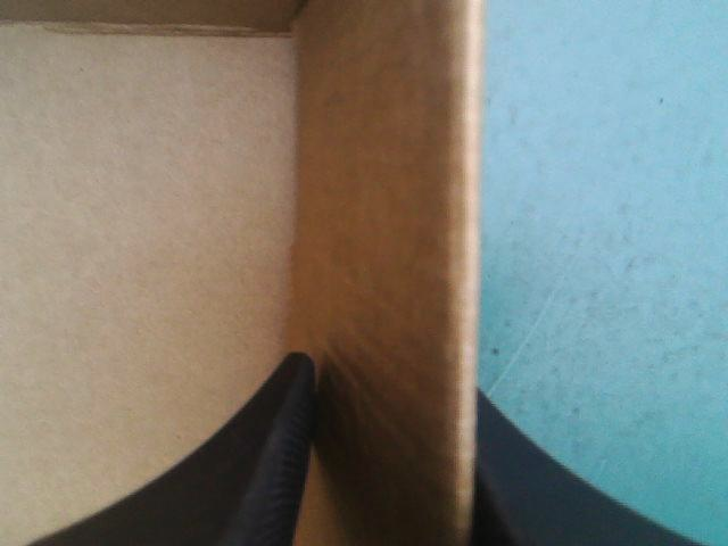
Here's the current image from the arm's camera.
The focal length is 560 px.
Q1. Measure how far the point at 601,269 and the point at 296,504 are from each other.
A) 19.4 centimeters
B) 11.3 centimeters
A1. B) 11.3 centimeters

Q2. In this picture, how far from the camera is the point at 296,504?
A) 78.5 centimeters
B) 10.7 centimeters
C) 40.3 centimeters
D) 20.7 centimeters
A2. B) 10.7 centimeters

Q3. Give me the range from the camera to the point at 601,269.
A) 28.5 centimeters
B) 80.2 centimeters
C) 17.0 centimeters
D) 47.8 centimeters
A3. C) 17.0 centimeters

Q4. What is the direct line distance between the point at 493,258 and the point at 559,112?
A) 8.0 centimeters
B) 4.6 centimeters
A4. B) 4.6 centimeters

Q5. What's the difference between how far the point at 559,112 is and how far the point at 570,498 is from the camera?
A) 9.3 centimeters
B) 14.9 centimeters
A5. A) 9.3 centimeters

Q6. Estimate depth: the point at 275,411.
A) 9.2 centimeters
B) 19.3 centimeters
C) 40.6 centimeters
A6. A) 9.2 centimeters

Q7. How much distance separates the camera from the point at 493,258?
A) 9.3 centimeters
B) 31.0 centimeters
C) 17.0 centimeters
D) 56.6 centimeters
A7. C) 17.0 centimeters

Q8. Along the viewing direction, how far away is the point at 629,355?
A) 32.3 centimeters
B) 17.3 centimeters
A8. B) 17.3 centimeters

